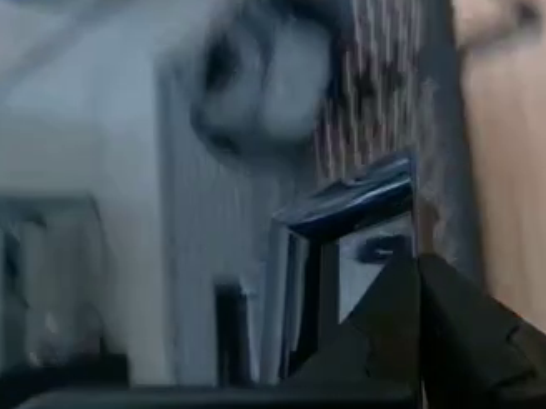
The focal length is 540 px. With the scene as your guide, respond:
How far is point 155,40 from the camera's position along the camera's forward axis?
2350 mm

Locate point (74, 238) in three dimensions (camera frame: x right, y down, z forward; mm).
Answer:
(-905, 156, 2717)

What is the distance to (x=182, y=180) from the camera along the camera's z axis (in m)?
0.346

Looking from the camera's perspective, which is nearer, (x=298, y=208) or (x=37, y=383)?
(x=298, y=208)

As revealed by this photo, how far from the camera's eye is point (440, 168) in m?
0.201

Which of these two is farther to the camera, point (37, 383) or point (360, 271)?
point (37, 383)

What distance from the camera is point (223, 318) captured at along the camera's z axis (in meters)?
0.311

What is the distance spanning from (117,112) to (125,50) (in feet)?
0.913

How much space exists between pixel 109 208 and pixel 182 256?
229.0 cm

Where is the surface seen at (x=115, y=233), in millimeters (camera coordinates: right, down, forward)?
(-660, 123, 2486)

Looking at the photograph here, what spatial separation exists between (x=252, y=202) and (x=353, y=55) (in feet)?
0.324

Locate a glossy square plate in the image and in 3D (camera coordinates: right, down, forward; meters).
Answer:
(340, 251), at (0.031, 0.021, 0.242)

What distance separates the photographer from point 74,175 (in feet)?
9.282

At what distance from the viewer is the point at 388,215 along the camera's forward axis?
0.223m

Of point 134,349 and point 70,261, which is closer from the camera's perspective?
point 134,349

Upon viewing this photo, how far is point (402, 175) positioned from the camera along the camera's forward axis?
0.705ft

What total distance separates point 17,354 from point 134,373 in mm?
580

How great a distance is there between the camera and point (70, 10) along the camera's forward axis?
3003mm
